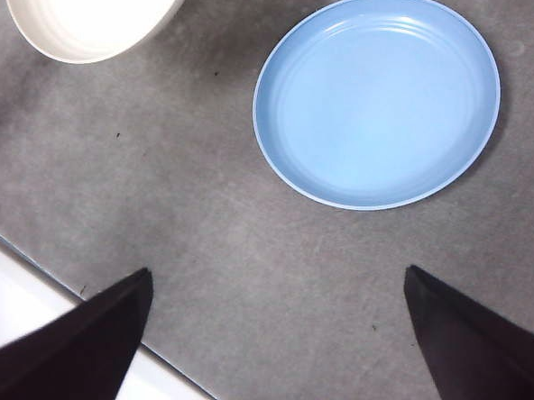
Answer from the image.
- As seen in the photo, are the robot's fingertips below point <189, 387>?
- no
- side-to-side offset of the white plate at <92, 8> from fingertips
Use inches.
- 6.5 inches to the left
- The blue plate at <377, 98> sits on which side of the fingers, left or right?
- right
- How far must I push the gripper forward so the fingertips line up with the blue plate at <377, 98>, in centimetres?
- 25.6 centimetres
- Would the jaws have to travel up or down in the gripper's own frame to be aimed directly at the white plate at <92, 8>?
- up
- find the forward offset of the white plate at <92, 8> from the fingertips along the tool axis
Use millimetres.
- 289 millimetres
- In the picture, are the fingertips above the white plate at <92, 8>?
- no
